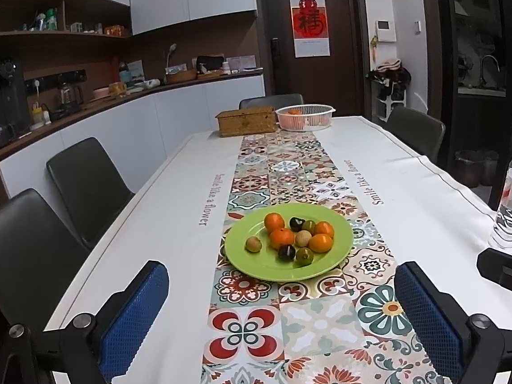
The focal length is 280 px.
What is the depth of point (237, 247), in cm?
45.9
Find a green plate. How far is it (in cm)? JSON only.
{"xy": [324, 261], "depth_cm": 40.5}
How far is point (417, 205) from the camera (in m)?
0.548
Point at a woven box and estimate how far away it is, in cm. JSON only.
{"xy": [245, 121], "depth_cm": 118.0}
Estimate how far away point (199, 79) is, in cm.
200.8
